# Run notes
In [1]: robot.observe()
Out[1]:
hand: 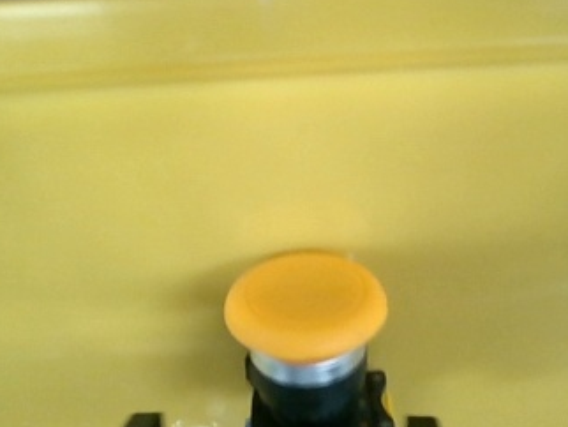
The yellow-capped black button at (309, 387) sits 16 cm from the camera.
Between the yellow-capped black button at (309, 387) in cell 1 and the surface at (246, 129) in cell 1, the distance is 6 cm.
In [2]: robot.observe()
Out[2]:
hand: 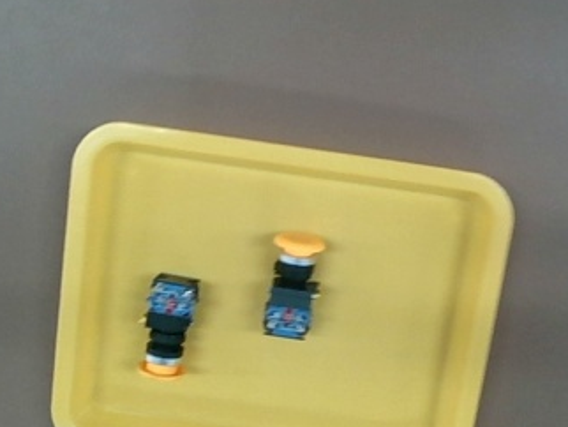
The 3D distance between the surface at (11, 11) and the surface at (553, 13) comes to 41 cm.
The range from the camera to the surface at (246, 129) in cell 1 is 17 cm.
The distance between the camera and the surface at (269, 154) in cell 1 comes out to 17 cm.
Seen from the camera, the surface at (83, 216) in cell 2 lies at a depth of 52 cm.
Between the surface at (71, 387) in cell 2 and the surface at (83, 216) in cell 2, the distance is 14 cm.
